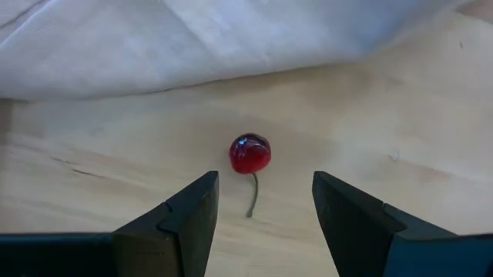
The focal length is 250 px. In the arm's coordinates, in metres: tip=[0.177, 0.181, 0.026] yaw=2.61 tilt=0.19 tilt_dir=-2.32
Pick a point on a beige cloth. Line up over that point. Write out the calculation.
Beige cloth: at (230, 38)
Spot straight below the gripper: (265, 168)
Offset right in the image ≈ -0.018 m
Offset up in the image ≈ 0.067 m
Image right, in the arm's axes = (cos(yaw), sin(yaw)) = (cos(2.61), sin(2.61)) = (-0.862, 0.507)
Image up, in the arm's axes = (-sin(yaw), cos(yaw)) = (-0.507, -0.862)
Move = offset right * image right + offset up * image up = -0.018 * (-0.862, 0.507) + 0.067 * (-0.507, -0.862) = (-0.018, -0.067) m
Goal = tip + move = (0.177, 0.181) + (-0.018, -0.067) = (0.159, 0.114) m
Distance to move = sqrt((-0.018)^2 + (-0.067)^2) = 0.069 m
Lined up already (within 0.02 m)? 0.069 >= 0.02, so no
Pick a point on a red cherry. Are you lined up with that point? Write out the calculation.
Red cherry: at (249, 154)
Spot straight below the gripper: (265, 168)
Offset right in the image ≈ -0.009 m
Offset up in the image ≈ 0.007 m
Image right, in the arm's axes = (cos(yaw), sin(yaw)) = (cos(2.61), sin(2.61)) = (-0.862, 0.507)
Image up, in the arm's axes = (-sin(yaw), cos(yaw)) = (-0.507, -0.862)
Move = offset right * image right + offset up * image up = -0.009 * (-0.862, 0.507) + 0.007 * (-0.507, -0.862) = (0.004, -0.011) m
Goal = tip + move = (0.177, 0.181) + (0.004, -0.011) = (0.181, 0.170) m
Distance to move = sqrt(0.004^2 + (-0.011)^2) = 0.012 m
Lined up (within 0.02 m)? 0.012 < 0.02, so yes
